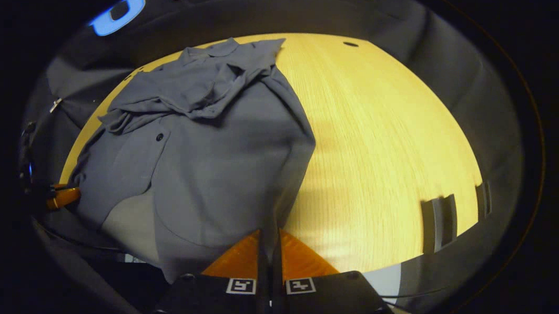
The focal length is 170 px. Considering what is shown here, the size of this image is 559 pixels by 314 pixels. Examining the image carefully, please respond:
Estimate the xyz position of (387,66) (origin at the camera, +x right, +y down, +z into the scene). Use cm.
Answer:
(29.8, -27.6, 32.1)

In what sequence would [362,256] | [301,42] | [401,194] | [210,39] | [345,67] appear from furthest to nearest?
[210,39] → [301,42] → [345,67] → [401,194] → [362,256]

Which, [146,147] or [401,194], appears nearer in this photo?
[401,194]

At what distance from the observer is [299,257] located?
0.312 ft

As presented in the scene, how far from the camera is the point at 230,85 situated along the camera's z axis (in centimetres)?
22.4

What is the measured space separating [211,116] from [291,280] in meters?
0.195

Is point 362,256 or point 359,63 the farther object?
point 359,63

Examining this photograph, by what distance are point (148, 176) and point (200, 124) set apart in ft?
0.358

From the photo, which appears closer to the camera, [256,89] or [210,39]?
[256,89]

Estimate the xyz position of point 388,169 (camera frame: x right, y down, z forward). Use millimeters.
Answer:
(132, 16, 172)

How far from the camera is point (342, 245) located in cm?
13.3

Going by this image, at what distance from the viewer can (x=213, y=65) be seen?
0.322 m

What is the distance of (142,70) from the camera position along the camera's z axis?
0.459 metres

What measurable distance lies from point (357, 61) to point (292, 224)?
17.07 inches

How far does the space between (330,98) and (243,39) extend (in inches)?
19.36

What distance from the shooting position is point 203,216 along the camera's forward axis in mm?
146

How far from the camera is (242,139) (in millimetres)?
194

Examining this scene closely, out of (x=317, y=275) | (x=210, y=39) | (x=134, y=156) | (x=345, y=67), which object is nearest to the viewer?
(x=317, y=275)

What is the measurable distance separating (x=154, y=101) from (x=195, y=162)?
0.154 meters

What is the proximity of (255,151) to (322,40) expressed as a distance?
0.523m

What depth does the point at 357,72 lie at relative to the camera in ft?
0.958

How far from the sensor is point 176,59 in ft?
1.421

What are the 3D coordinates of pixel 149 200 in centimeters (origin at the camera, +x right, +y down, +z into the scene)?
(-15.8, 5.9, 15.4)
